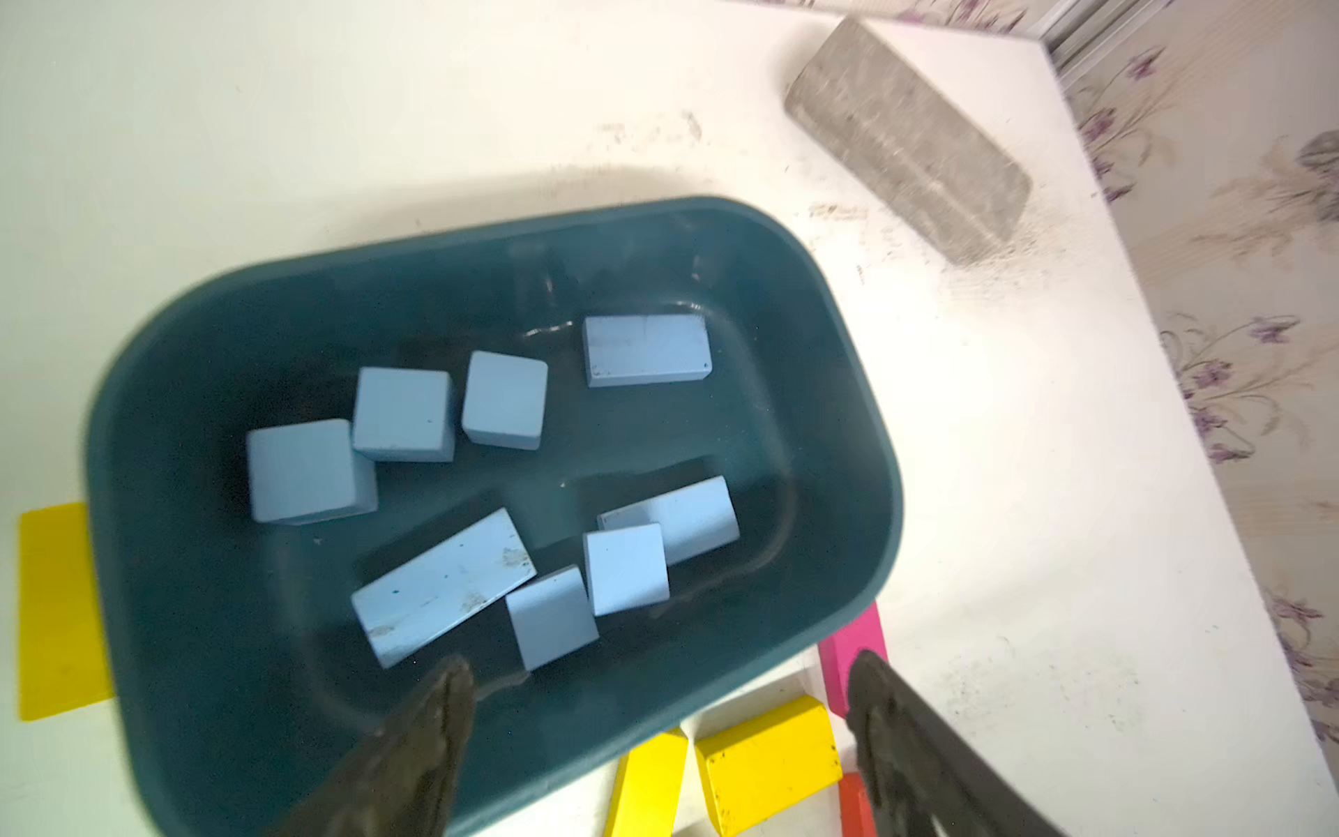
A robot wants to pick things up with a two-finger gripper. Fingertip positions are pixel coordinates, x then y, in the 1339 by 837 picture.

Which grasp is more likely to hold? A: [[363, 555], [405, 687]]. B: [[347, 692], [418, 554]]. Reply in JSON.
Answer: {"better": "A", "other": "finger_hits_object"}

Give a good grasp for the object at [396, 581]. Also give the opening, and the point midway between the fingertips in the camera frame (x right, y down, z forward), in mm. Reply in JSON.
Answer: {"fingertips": [[462, 495], [471, 656]], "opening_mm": 60, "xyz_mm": [-80, 62, 194]}

